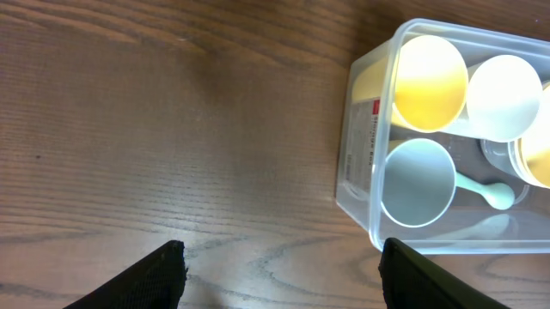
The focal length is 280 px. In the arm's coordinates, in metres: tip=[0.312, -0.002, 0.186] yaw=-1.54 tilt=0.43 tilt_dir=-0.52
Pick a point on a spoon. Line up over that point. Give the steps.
Spoon: pixel (497, 192)
Where the gripper would land: (233, 175)
Gap right in the image ≈ 0.332 m
Gap up in the image ≈ -0.029 m
Image right, in the arm's axes = (cos(yaw), sin(yaw)) = (cos(-1.54), sin(-1.54)) = (0.031, -1.000)
Image up, in the arm's axes = (-sin(yaw), cos(yaw)) = (1.000, 0.031)
Move = gap right × image right + gap up × image up = 0.332 × (0.031, -1.000) + (-0.029) × (1.000, 0.031) = (-0.019, -0.333) m
Target = tip + move = (0.312, -0.002) + (-0.019, -0.333) = (0.293, -0.335) m
Length of the move = √((-0.019)² + (-0.333)²) = 0.334 m
Lined up before the move (within 0.02 m)? 0.334 ≥ 0.02, so no
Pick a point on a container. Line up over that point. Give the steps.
Container: pixel (476, 228)
Where the gripper would land: (233, 175)
Gap right in the image ≈ 0.272 m
Gap up in the image ≈ -0.063 m
Image right, in the arm's axes = (cos(yaw), sin(yaw)) = (cos(-1.54), sin(-1.54)) = (0.031, -1.000)
Image up, in the arm's axes = (-sin(yaw), cos(yaw)) = (1.000, 0.031)
Move = gap right × image right + gap up × image up = 0.272 × (0.031, -1.000) + (-0.063) × (1.000, 0.031) = (-0.055, -0.274) m
Target = tip + move = (0.312, -0.002) + (-0.055, -0.274) = (0.257, -0.276) m
Length of the move = √((-0.055)² + (-0.274)²) = 0.279 m
Lined up before the move (within 0.02 m)? 0.279 ≥ 0.02, so no
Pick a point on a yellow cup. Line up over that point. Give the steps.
Yellow cup: pixel (432, 71)
Where the gripper would land: (233, 175)
Gap right in the image ≈ 0.167 m
Gap up in the image ≈ 0.098 m
Image right, in the arm's axes = (cos(yaw), sin(yaw)) = (cos(-1.54), sin(-1.54)) = (0.031, -1.000)
Image up, in the arm's axes = (-sin(yaw), cos(yaw)) = (1.000, 0.031)
Move = gap right × image right + gap up × image up = 0.167 × (0.031, -1.000) + 0.098 × (1.000, 0.031) = (0.103, -0.164) m
Target = tip + move = (0.312, -0.002) + (0.103, -0.164) = (0.415, -0.166) m
Length of the move = √(0.103² + (-0.164)²) = 0.194 m
Lined up before the move (within 0.02 m)? 0.194 ≥ 0.02, so no
